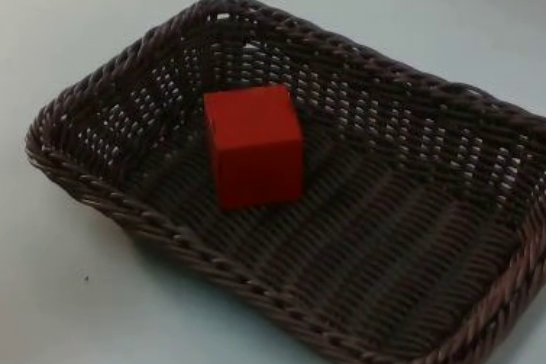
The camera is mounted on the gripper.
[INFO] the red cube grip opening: 0.052 meters
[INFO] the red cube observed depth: 0.489 meters
